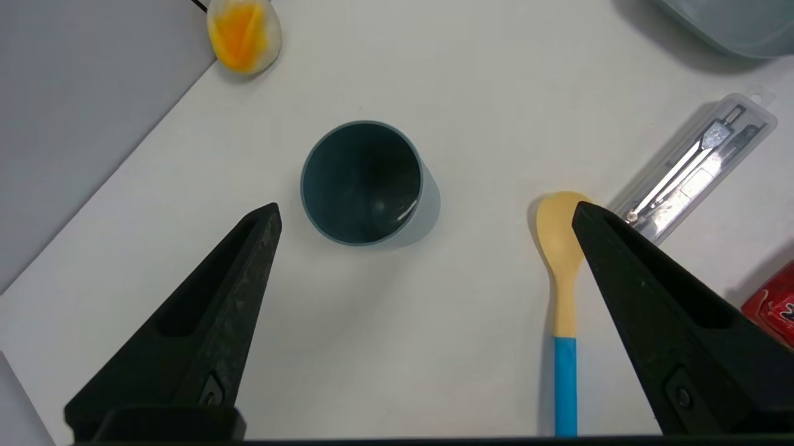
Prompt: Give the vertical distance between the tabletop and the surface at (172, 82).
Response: It's 2 cm up.

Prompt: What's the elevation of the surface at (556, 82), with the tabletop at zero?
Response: It's 0 cm up.

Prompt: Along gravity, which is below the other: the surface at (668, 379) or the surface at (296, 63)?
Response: The surface at (296, 63) is lower.

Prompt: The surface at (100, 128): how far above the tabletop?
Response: Its height is 4 cm.

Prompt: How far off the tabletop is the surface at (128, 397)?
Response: Its height is 26 cm.

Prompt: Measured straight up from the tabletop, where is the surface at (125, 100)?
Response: Its height is 4 cm.

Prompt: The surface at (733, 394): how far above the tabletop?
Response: Its height is 24 cm.

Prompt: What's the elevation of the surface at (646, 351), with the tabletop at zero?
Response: Its height is 21 cm.

